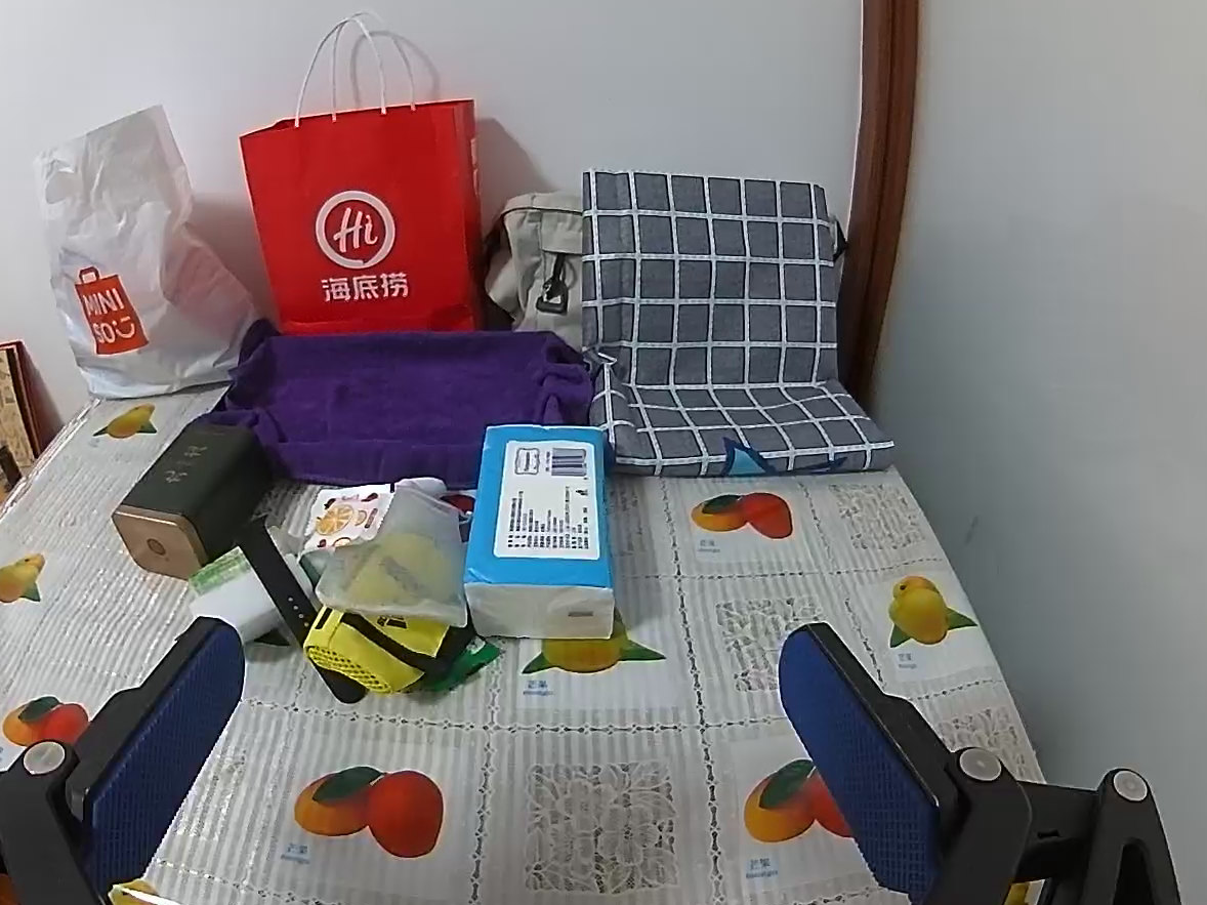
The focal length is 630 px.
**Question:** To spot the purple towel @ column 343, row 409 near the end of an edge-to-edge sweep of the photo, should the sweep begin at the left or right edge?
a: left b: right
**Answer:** b

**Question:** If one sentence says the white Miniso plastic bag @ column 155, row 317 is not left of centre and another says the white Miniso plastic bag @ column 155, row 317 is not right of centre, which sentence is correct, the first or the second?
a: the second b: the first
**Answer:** a

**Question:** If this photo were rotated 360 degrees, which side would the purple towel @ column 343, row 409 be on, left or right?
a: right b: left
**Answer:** b

